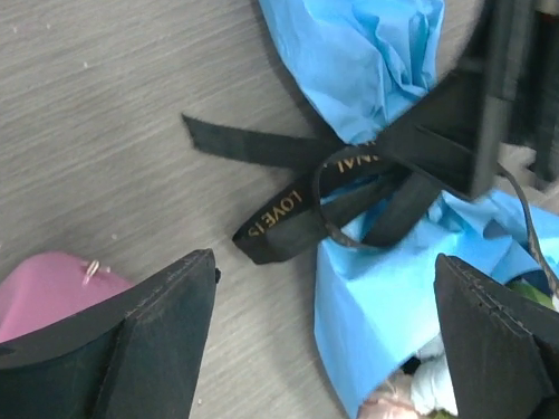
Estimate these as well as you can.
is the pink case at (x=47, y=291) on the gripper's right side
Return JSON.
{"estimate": false}

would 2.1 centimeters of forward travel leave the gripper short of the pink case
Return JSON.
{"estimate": true}

